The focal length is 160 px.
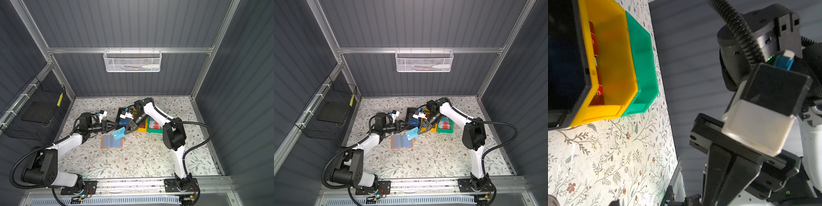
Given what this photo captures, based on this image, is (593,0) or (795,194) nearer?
(593,0)

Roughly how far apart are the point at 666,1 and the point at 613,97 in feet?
1.889

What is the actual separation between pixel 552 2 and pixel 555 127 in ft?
0.442

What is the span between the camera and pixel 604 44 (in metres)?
0.287

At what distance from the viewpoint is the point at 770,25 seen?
0.173 meters

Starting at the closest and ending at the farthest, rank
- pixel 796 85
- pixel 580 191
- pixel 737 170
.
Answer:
pixel 796 85 → pixel 737 170 → pixel 580 191

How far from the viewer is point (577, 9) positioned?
6.71 inches

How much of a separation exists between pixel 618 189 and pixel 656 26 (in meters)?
0.638

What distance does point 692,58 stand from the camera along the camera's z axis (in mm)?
738

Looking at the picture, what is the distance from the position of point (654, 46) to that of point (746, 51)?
0.626m

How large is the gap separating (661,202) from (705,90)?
0.456 meters

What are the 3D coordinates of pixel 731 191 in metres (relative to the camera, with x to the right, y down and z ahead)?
(0.038, 0.071, 0.145)

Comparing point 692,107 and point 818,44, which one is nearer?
point 818,44

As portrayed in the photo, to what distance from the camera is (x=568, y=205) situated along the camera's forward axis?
7.61 inches

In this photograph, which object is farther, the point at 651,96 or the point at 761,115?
the point at 651,96

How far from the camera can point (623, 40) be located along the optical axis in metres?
0.282

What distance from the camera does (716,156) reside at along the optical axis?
0.520 feet

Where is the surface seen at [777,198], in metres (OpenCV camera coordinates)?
(0.180, 0.182, 0.361)

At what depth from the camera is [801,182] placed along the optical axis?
34.9 centimetres

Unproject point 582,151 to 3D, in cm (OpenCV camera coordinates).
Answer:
(-16.4, 7.3, 23.2)

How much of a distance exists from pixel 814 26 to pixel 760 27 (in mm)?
656

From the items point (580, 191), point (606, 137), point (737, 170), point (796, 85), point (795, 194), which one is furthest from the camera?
point (795, 194)

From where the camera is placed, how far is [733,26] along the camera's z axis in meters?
0.126
